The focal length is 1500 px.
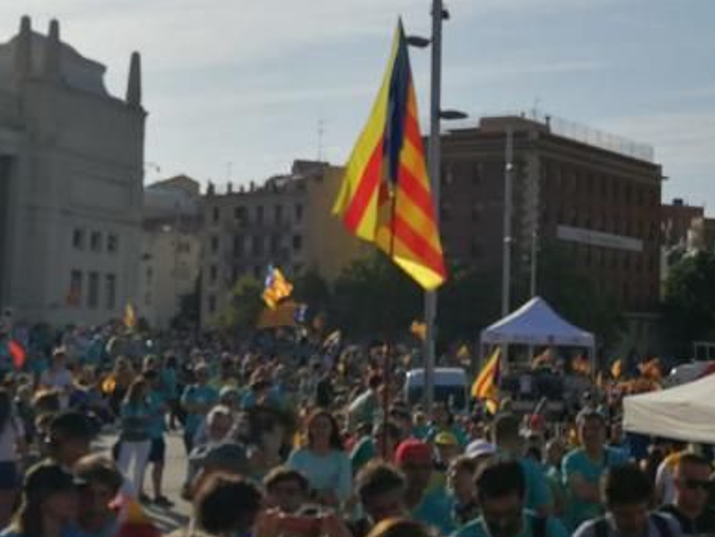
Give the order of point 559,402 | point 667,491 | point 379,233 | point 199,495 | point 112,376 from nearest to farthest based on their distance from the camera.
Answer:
point 199,495 < point 667,491 < point 379,233 < point 112,376 < point 559,402

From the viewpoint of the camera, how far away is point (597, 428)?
11.7 meters

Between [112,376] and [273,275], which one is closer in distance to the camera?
[112,376]

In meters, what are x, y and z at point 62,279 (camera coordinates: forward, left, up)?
(74.42, 14.13, -0.50)

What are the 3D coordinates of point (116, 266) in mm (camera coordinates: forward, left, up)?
(80452, 12534, 134)

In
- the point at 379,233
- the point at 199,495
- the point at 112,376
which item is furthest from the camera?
the point at 112,376

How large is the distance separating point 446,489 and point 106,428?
63.3 ft

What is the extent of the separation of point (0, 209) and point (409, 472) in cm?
6553

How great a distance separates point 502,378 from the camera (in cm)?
3848

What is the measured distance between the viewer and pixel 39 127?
72986 mm

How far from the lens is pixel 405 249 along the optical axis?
51.3 feet

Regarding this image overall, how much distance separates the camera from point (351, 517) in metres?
9.25

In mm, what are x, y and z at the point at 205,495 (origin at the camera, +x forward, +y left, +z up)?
(5811, 568, -853)

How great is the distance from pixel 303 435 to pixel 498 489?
530 centimetres

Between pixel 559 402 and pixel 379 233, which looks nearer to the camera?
pixel 379 233

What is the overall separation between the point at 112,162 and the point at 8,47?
878 centimetres

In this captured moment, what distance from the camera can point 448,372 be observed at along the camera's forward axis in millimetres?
36041

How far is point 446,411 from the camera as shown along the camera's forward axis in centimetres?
2168

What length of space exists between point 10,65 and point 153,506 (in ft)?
215

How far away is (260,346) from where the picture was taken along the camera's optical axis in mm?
63719

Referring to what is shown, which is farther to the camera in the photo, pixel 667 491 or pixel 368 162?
pixel 368 162

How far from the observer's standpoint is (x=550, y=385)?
119 feet

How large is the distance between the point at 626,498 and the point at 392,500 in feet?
3.54
